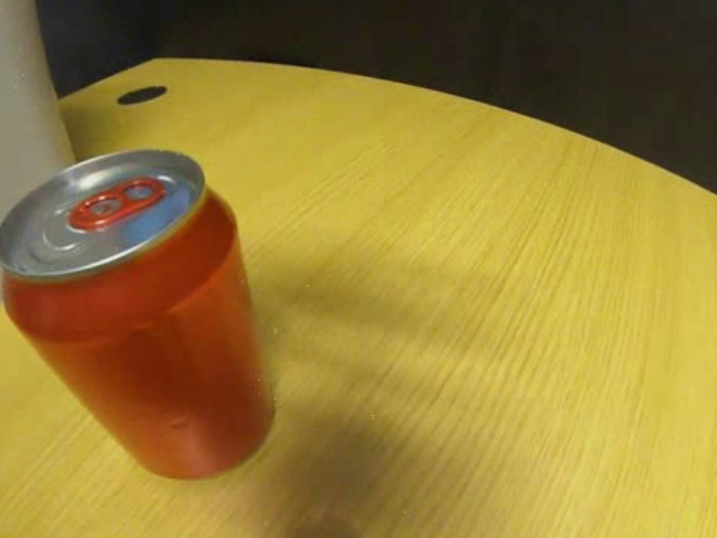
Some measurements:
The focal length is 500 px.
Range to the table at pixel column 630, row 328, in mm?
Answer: 234 mm
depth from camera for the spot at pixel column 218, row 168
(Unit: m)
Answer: 0.334 m
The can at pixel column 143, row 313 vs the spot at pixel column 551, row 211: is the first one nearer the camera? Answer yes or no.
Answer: yes
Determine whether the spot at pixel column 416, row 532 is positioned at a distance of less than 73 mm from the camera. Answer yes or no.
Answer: no
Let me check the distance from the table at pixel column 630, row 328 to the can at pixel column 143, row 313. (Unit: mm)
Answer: 236 mm
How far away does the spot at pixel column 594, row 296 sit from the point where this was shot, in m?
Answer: 0.250 m
